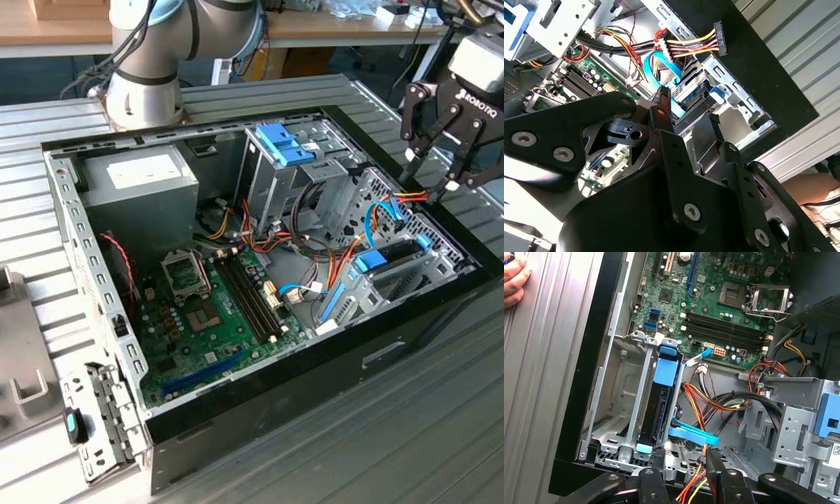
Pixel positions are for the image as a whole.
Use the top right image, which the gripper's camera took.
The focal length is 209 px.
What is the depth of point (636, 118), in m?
0.11
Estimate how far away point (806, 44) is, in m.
0.33
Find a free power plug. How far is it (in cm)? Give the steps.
Location: (718, 36)
Edges: (717, 21), (723, 55)
Span in the image = √((723 − 717)² + (55 − 21)²) = 35 px
True span ≈ 2.4 cm
Depth = focal length × true span ÷ span in the image = 209 × 2.4 ÷ 35 = 14.3 cm
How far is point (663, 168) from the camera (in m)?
0.08
